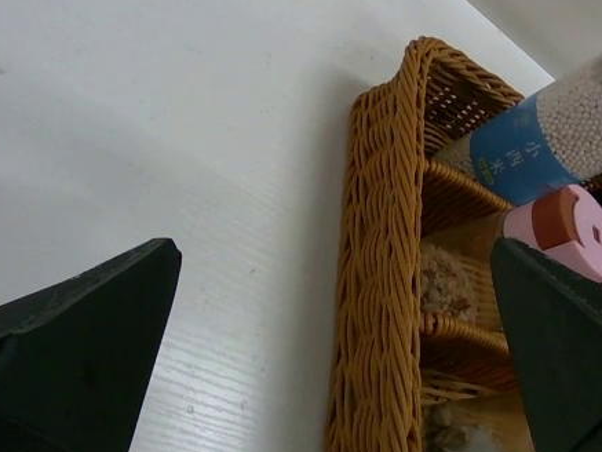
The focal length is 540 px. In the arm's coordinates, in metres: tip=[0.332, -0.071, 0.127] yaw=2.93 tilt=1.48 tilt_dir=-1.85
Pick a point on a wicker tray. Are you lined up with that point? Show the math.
Wicker tray: at (404, 358)
Spot straight below the gripper: (171, 346)
Gap right in the picture ~ 0.073 m
Gap up in the picture ~ -0.006 m
Picture right, in the arm's axes = (cos(yaw), sin(yaw)) = (cos(2.93), sin(2.93)) = (-0.978, 0.210)
Picture up, in the arm's axes = (-sin(yaw), cos(yaw)) = (-0.210, -0.978)
Move = gap right * picture right + gap up * picture up = 0.073 * (-0.978, 0.210) + (-0.006) * (-0.210, -0.978) = (-0.070, 0.021) m
Goal = tip + move = (0.332, -0.071) + (-0.070, 0.021) = (0.262, -0.050) m
Length of the move = sqrt((-0.070)**2 + 0.021**2) = 0.073 m
Lined up (within 0.02 m)? 0.073 >= 0.02, so no
